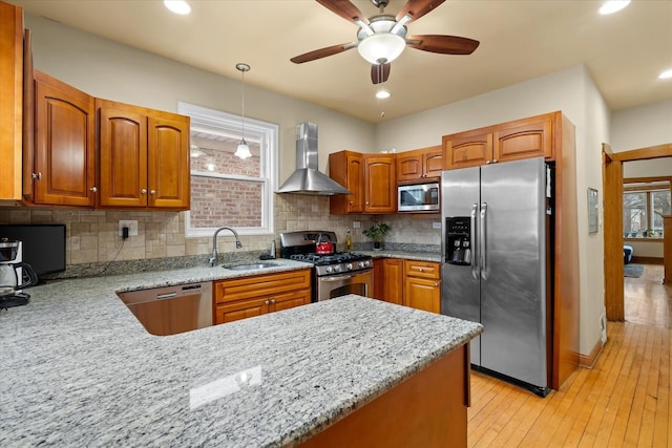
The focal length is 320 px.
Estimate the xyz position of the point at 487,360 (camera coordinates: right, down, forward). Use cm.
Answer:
(132, 119, 275)

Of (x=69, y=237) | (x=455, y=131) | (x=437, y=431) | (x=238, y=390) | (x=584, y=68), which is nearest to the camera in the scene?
(x=238, y=390)

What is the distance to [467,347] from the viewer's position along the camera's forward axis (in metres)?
1.26

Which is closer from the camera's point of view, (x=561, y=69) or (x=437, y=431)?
(x=437, y=431)

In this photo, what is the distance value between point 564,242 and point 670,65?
6.77 ft

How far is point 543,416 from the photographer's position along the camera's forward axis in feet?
7.20

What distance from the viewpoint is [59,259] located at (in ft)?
7.45

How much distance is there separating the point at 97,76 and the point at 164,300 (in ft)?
6.16

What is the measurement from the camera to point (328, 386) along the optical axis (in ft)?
2.47

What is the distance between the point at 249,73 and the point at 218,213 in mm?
1450

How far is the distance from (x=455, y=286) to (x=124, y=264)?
9.52ft

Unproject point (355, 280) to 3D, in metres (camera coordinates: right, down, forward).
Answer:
(0.21, 0.61, 3.42)

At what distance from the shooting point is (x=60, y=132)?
1986mm

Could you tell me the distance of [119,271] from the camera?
8.52 ft

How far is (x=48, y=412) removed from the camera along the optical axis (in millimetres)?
654

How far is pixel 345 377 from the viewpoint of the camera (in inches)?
31.5

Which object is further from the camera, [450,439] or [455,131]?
[455,131]

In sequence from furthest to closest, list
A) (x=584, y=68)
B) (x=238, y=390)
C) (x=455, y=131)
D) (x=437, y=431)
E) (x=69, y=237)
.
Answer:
(x=455, y=131) → (x=584, y=68) → (x=69, y=237) → (x=437, y=431) → (x=238, y=390)

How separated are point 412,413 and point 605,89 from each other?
418 cm

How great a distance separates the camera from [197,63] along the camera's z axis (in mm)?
2969

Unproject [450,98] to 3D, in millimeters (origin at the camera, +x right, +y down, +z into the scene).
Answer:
(1385, -1518, 3814)

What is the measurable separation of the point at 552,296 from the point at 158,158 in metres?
3.34
